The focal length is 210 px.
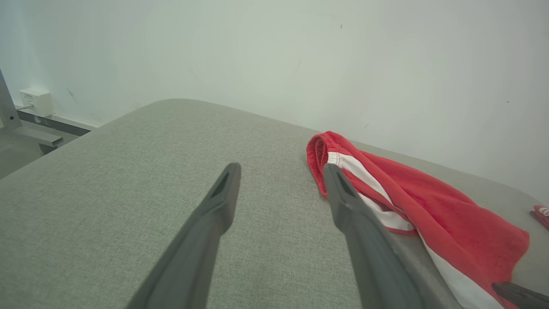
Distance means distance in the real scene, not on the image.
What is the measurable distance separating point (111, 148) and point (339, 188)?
33.5 centimetres

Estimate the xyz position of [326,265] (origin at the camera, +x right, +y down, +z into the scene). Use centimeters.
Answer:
(5.2, 10.7, 21.4)

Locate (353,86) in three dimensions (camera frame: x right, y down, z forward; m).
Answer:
(0.233, -0.231, 0.626)

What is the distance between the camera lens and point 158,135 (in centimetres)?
33.4

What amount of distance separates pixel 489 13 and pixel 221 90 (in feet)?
2.53

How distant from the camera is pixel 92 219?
0.20 metres

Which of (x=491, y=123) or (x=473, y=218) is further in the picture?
(x=491, y=123)

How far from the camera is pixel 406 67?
58.7 cm

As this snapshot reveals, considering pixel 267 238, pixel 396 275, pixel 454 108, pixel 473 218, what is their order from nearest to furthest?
pixel 396 275, pixel 267 238, pixel 473 218, pixel 454 108

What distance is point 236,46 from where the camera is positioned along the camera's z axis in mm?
598

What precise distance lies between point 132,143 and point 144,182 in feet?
0.33

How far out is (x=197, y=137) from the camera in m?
0.34

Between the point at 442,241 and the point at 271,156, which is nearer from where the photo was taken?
the point at 442,241

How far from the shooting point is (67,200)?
0.21m

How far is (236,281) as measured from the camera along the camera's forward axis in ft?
0.61

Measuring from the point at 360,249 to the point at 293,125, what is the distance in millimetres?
437

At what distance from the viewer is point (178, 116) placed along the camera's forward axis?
404 millimetres

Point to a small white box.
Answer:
(36, 101)
